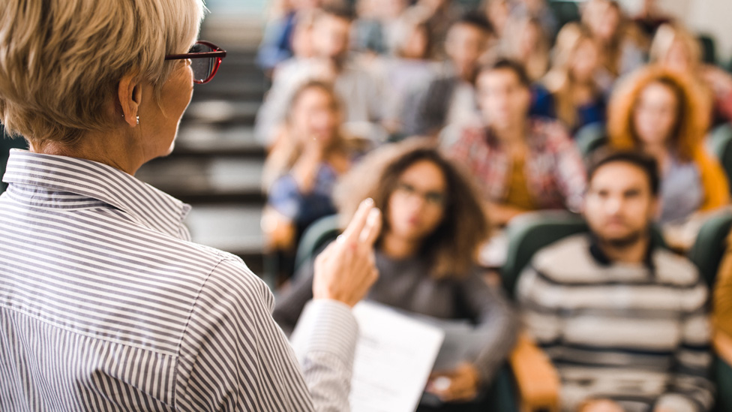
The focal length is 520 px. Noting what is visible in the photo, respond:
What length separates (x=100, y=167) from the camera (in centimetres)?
51

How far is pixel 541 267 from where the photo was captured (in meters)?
1.50

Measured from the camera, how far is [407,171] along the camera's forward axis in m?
1.44

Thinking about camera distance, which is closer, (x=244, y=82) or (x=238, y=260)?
(x=238, y=260)

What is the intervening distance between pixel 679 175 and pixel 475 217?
1374mm

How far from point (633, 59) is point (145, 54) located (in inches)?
167

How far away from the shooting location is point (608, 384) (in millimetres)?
1413

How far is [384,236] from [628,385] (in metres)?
0.78

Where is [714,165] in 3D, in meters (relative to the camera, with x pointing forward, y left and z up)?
(2.32, -1.56, 0.18)

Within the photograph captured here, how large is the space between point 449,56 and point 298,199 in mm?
1981

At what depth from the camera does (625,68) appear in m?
3.89

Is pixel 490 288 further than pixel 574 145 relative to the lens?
No

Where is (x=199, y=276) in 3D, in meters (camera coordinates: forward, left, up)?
(0.47, 0.15, -0.06)

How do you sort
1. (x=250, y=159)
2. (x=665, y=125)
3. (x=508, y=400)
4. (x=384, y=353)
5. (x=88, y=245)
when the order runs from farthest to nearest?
1. (x=250, y=159)
2. (x=665, y=125)
3. (x=508, y=400)
4. (x=384, y=353)
5. (x=88, y=245)

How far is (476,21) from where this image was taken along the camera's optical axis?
322cm

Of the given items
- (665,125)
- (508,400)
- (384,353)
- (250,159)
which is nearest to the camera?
(384,353)

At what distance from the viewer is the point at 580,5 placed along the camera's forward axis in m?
5.04

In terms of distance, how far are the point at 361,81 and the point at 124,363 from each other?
2.71 m

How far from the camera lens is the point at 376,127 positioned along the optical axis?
9.17ft

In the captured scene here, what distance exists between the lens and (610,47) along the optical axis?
152 inches

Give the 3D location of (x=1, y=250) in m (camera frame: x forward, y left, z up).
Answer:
(0.51, 0.36, -0.04)

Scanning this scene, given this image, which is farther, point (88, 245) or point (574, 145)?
point (574, 145)

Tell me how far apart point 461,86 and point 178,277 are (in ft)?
9.16
